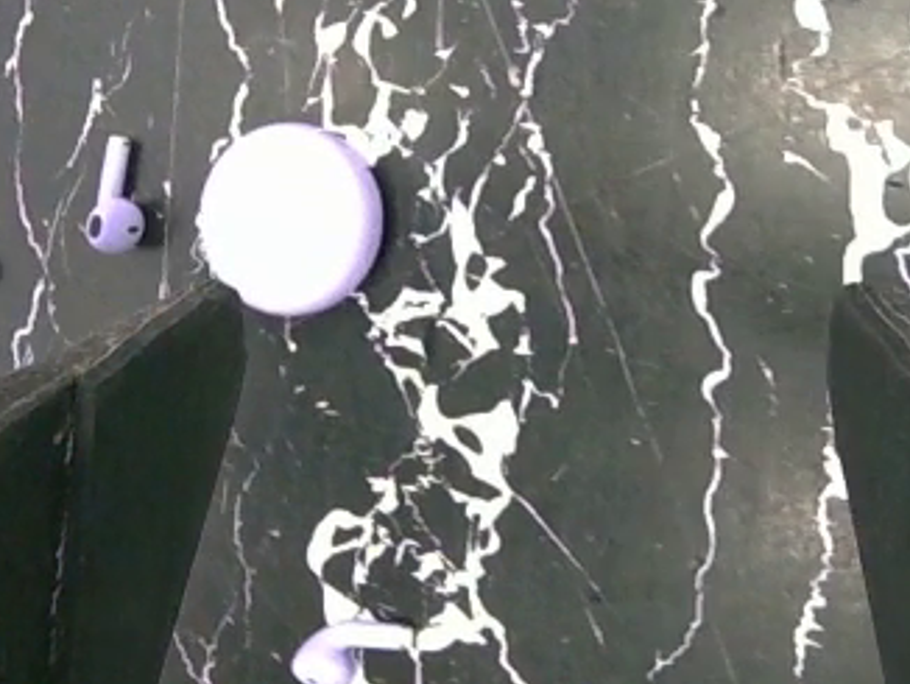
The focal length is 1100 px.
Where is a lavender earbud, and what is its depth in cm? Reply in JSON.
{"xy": [118, 221], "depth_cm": 30.1}
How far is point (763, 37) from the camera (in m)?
0.258
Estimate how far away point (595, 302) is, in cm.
27.0
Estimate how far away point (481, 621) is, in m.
0.279
